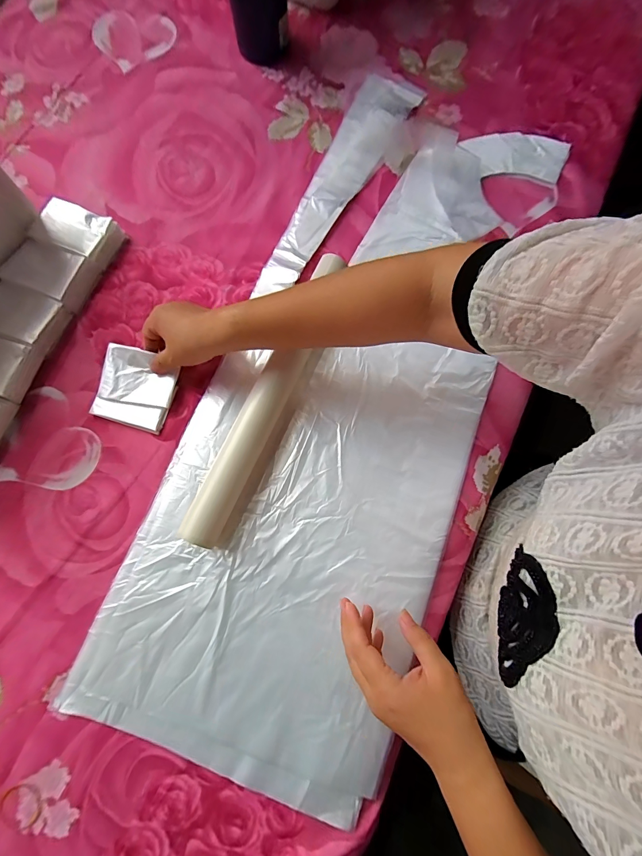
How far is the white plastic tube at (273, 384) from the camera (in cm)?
37.7
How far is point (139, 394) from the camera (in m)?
0.383
